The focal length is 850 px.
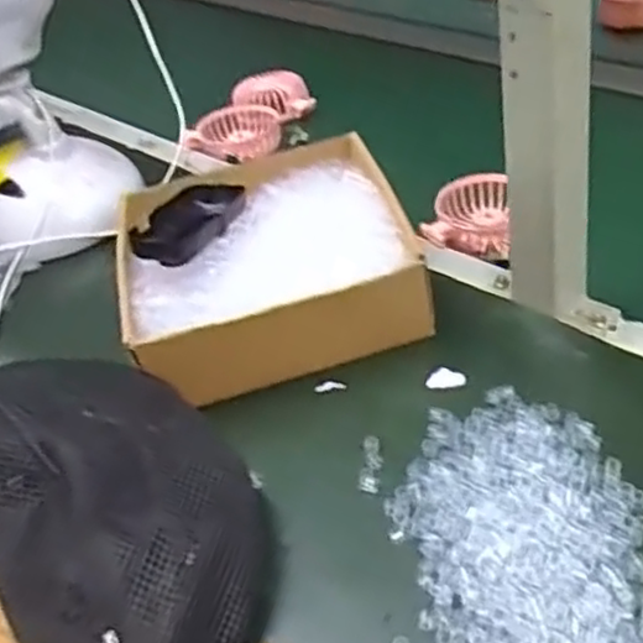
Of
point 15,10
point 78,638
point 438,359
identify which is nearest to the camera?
point 78,638

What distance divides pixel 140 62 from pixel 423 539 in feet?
1.730

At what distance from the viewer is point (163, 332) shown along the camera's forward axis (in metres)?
0.569

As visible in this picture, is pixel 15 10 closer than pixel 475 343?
No

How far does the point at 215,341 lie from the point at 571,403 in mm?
236

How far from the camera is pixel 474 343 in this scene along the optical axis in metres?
0.592

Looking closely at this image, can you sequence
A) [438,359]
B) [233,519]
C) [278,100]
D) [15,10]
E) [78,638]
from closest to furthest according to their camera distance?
[78,638] → [233,519] → [438,359] → [15,10] → [278,100]

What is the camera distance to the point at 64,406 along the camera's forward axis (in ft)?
1.863

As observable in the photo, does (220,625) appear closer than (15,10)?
Yes

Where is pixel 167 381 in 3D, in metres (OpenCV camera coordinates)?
(-0.100, 0.038, 0.571)

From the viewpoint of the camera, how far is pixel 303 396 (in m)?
0.591

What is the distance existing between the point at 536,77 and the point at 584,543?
0.878 feet

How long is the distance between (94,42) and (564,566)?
1.957 feet

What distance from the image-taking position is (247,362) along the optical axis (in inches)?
22.91

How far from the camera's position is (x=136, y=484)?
18.38 inches

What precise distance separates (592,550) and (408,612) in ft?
0.334

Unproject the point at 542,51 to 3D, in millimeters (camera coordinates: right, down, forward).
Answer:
(129, -158, 474)

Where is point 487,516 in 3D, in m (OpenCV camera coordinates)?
(0.092, 0.107, 0.468)

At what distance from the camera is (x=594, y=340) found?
57.7 cm

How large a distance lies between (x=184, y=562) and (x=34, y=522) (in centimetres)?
9.1

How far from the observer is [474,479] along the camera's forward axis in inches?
19.46

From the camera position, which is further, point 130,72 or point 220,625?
point 130,72

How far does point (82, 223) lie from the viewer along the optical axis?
0.763m
